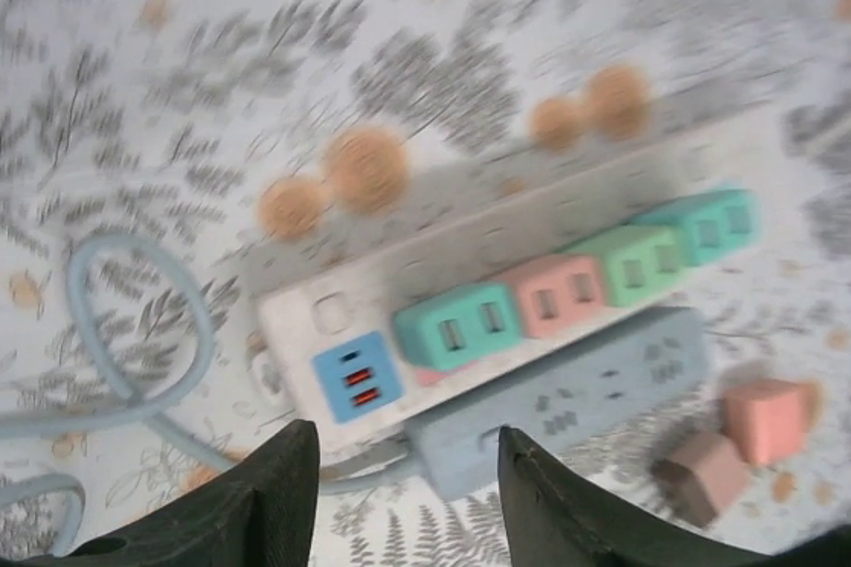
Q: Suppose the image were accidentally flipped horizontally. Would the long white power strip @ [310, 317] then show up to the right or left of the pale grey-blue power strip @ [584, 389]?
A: Right.
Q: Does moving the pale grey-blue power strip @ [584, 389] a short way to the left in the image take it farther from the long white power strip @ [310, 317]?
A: No.
